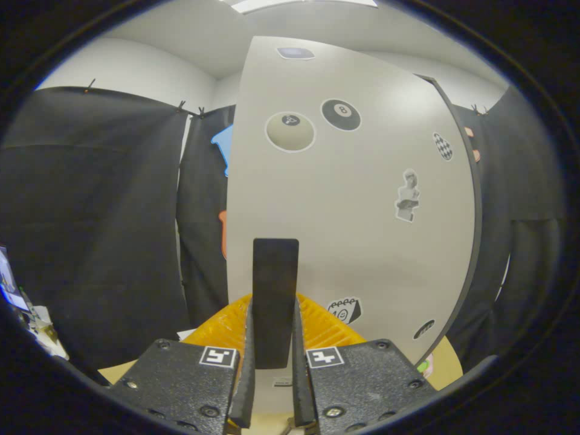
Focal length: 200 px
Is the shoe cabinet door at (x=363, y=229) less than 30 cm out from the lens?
Yep
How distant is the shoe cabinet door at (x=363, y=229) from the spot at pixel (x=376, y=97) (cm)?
Somewhere around 19.0 cm.
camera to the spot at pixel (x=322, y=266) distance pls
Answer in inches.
The spot at pixel (x=322, y=266) sits about 6.7 in away.
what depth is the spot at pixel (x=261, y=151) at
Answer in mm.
It's about 166 mm away.
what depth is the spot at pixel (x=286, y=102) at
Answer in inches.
Maybe 6.8 in.
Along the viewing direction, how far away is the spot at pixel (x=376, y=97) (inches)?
It's about 7.3 in away.
